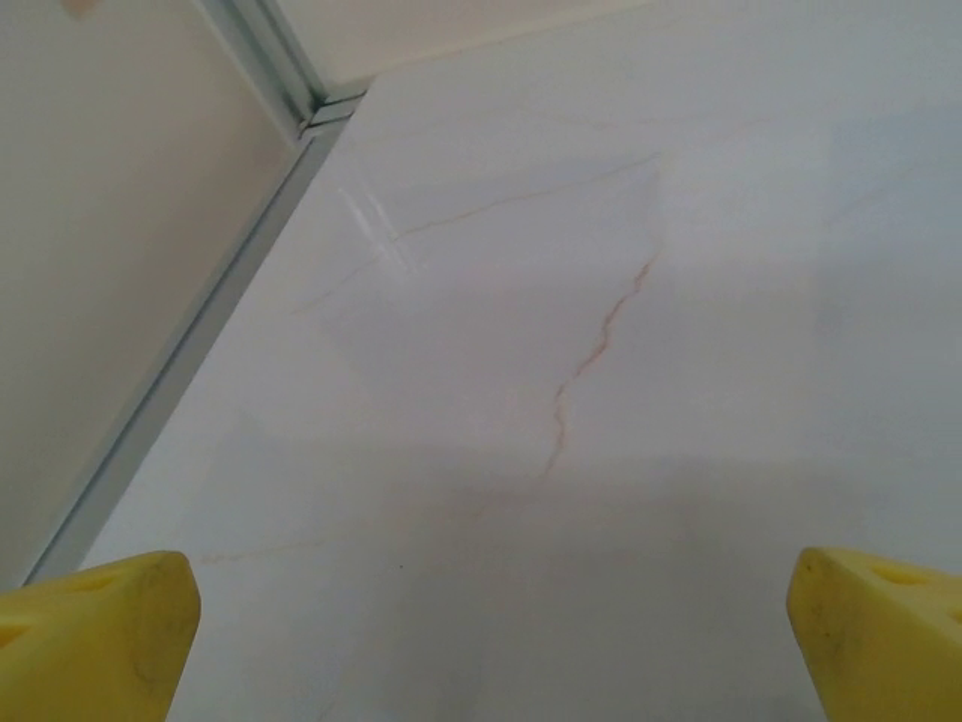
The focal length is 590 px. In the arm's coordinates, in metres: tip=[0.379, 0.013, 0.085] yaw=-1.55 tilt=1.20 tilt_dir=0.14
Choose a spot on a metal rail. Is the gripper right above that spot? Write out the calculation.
Metal rail: at (209, 316)
Where the gripper would land: (579, 687)
Gap right in the picture ≈ -0.194 m
Gap up in the picture ≈ 0.208 m
Picture right, in the arm's axes = (cos(yaw), sin(yaw)) = (cos(-1.55), sin(-1.55)) = (0.021, -1.000)
Picture up, in the arm's axes = (-sin(yaw), cos(yaw)) = (1.000, 0.021)
Move = gap right × picture right + gap up × picture up = -0.194 × (0.021, -1.000) + 0.208 × (1.000, 0.021) = (0.204, 0.198) m
Goal = tip + move = (0.379, 0.013) + (0.204, 0.198) = (0.583, 0.211) m
Distance to move = √(0.204² + 0.198²) = 0.284 m
Lined up (within 0.02 m)? 0.284 ≥ 0.02, so no
